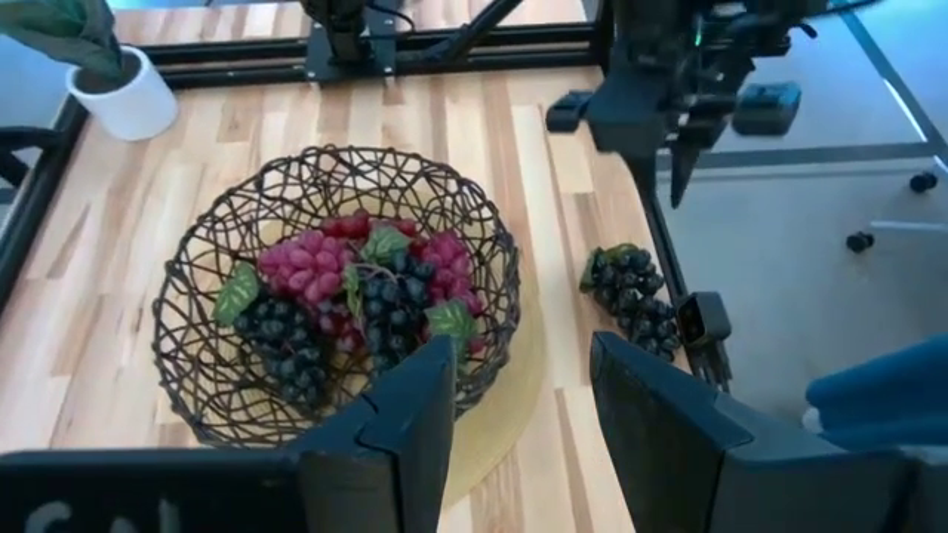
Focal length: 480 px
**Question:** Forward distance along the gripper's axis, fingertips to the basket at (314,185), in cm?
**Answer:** 40.5

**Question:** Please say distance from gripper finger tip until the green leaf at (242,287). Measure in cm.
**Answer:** 40.1

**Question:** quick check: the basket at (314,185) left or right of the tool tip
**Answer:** left

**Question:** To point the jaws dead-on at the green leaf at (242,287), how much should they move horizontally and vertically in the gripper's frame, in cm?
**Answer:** 22.9 to the left and 10.9 down

